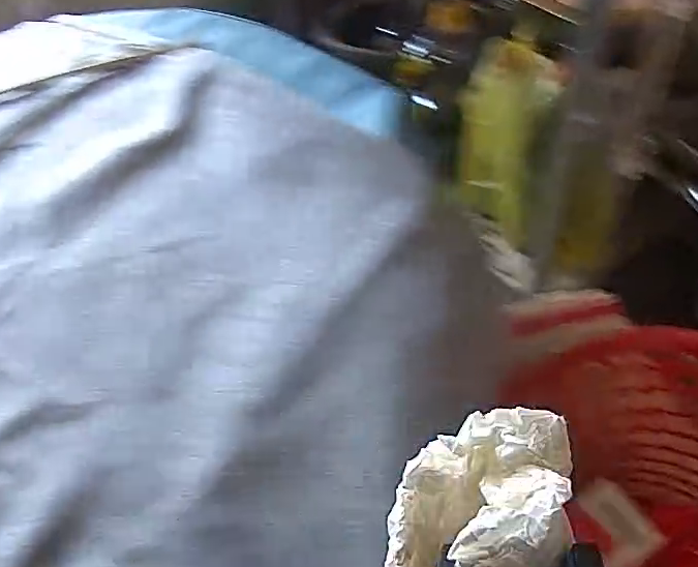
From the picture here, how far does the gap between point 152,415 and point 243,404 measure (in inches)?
1.54

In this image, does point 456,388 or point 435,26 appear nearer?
point 456,388

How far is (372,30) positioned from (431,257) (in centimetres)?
88.4

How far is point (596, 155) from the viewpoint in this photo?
62.0 cm

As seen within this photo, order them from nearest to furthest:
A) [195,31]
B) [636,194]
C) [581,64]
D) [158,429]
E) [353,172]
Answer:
[158,429] < [353,172] < [195,31] < [581,64] < [636,194]

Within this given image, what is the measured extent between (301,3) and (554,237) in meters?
0.67

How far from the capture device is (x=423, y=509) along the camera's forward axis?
4.66 inches

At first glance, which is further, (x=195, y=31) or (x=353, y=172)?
(x=195, y=31)

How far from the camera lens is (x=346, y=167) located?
31.1 cm

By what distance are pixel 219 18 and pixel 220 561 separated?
446 millimetres

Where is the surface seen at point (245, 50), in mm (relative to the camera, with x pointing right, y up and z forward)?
(-82, 170, 441)

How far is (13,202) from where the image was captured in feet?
1.16

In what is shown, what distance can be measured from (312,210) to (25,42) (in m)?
0.46

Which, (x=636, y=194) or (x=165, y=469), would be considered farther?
(x=636, y=194)

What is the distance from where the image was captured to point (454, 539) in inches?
4.17

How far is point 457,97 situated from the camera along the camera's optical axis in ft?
2.73

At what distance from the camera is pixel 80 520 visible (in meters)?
0.21

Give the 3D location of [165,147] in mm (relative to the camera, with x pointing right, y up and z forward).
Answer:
(-110, 82, 360)

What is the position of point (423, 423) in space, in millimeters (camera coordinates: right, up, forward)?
(26, -49, 218)

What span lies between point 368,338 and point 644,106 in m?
0.44

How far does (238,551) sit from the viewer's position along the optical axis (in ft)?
0.64

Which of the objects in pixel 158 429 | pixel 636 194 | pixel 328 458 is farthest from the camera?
pixel 636 194

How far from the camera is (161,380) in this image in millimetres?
248
